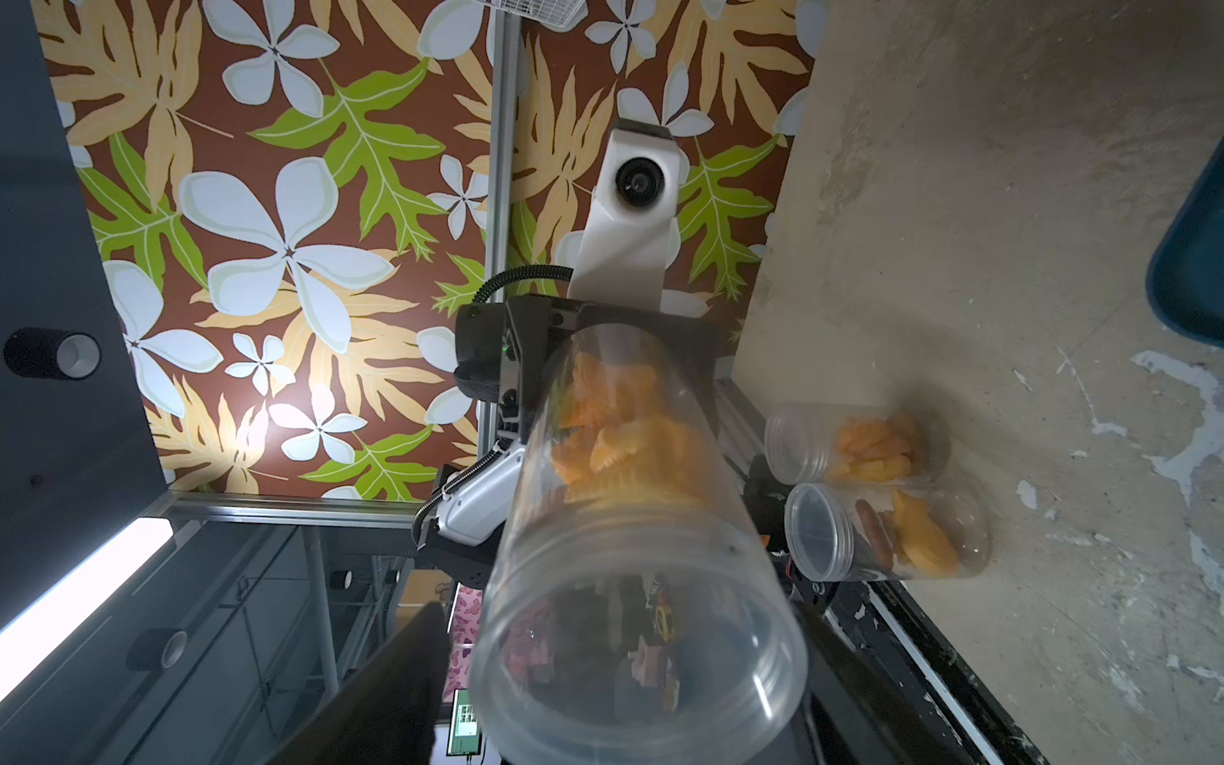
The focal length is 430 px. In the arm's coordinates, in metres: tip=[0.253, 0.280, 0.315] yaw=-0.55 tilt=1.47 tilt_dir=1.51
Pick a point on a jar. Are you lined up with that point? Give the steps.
Jar: at (860, 532)
Going straight down, the gripper lands: right of the image
Error right in the image ≈ -0.158 m
Error up in the image ≈ 0.079 m
Image right, in the arm's axes = (cos(yaw), sin(yaw)) = (cos(-0.55), sin(-0.55)) = (0.853, -0.523)
Image up, in the arm's axes = (-sin(yaw), cos(yaw)) = (0.523, 0.853)
Move = error right × image right + error up × image up = -0.158 × (0.853, -0.523) + 0.079 × (0.523, 0.853) = (-0.093, 0.150) m
New position = tip + move = (0.253, 0.280) + (-0.093, 0.150) = (0.160, 0.430) m
Length of the move = √((-0.093)² + 0.150²) = 0.176 m
Lined up (within 0.02 m)? 0.176 ≥ 0.02, so no
